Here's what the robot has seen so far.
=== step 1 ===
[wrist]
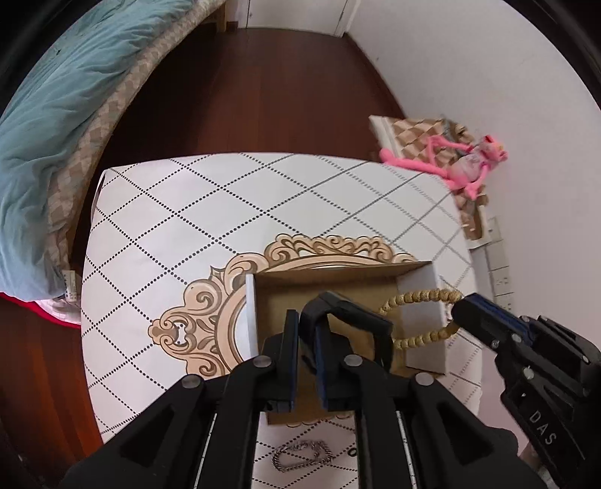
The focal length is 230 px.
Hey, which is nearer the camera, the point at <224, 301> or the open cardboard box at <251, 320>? The open cardboard box at <251, 320>.
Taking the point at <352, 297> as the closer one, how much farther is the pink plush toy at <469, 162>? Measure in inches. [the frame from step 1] 12.4 inches.
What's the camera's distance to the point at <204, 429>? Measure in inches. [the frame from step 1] 2.3 inches.
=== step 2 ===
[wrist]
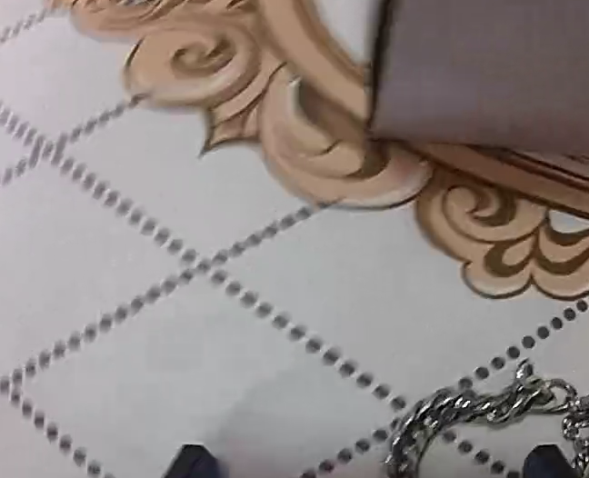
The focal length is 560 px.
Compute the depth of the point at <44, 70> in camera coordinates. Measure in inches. 6.5 inches.
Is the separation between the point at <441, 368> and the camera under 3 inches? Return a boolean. False
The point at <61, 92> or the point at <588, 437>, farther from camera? The point at <61, 92>.
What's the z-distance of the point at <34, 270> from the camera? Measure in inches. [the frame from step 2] 5.5 inches.
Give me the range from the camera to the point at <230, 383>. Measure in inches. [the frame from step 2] 5.1 inches.
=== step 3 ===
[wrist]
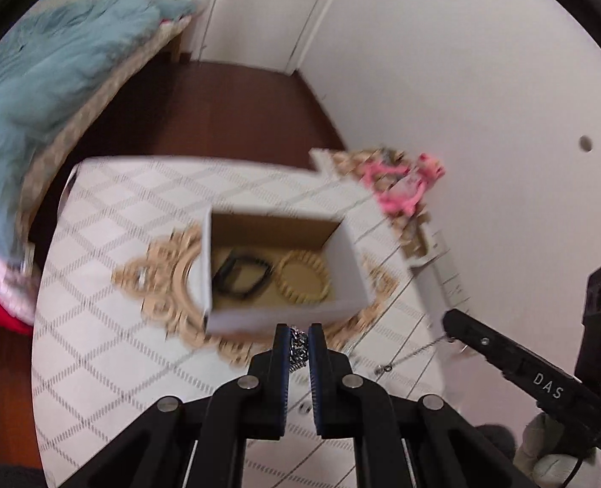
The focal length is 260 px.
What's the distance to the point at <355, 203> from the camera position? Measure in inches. 19.3 inches.
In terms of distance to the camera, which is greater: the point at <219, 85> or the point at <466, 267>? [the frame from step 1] The point at <219, 85>.
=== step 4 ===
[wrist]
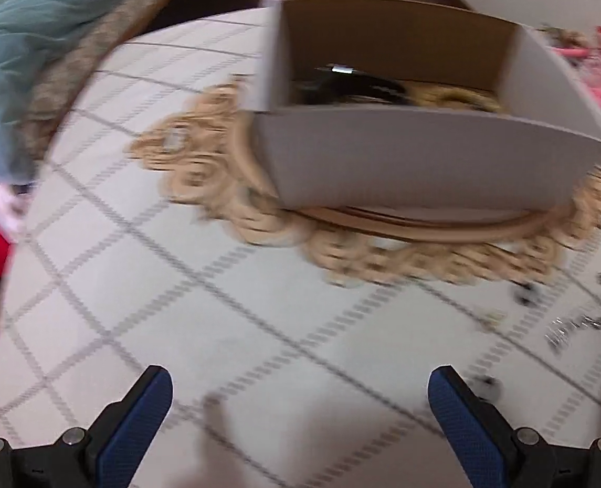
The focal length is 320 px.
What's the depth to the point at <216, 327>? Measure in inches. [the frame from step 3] 9.5 inches.
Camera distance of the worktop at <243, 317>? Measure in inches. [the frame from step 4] 5.9 inches.
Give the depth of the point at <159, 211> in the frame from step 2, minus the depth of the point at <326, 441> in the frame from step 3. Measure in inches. -3.5 inches.
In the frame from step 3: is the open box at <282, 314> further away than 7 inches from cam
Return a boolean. True
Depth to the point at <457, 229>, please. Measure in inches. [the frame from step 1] 12.6 inches.
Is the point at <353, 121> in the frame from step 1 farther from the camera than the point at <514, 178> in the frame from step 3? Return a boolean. True
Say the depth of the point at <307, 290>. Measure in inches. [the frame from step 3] 13.3 inches.
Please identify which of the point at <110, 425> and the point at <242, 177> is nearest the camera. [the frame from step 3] The point at <110, 425>.
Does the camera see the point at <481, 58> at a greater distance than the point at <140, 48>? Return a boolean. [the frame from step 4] False
